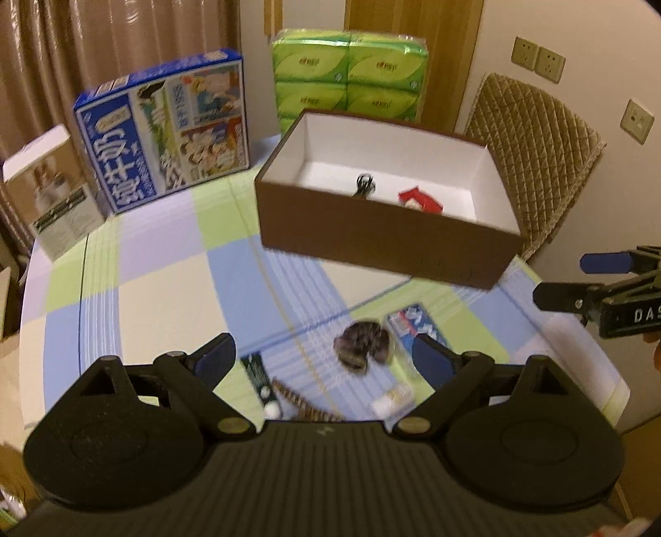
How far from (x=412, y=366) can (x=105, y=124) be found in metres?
0.56

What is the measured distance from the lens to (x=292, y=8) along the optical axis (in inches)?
27.16

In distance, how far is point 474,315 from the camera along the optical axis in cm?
38.8

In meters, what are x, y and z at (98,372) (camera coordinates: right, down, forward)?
(-0.070, 0.034, 0.072)

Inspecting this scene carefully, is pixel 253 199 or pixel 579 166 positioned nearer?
pixel 253 199

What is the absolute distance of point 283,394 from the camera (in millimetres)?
311

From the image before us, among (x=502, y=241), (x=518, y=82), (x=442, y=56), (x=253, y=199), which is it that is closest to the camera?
(x=502, y=241)

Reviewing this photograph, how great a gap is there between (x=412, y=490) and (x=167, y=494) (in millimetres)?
43

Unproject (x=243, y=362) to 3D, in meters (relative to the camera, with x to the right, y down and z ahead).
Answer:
(-0.093, 0.116, 0.335)

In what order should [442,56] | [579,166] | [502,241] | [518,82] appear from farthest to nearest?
[442,56] → [518,82] → [579,166] → [502,241]

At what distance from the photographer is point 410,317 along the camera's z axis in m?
0.35

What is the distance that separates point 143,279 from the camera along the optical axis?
1.305 ft

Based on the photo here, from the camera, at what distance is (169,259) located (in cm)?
42.6

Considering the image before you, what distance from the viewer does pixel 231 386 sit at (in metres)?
0.32

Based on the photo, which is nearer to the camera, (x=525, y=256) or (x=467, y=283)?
(x=467, y=283)

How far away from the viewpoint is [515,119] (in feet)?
2.33

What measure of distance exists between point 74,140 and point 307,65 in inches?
16.32

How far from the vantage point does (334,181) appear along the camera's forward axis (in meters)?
0.56

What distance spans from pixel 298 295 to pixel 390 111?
1.259 ft

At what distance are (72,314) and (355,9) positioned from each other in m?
0.80

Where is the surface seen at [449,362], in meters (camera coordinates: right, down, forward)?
(0.045, 0.036, 0.100)

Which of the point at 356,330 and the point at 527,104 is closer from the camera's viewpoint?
the point at 356,330

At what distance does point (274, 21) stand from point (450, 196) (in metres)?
0.78
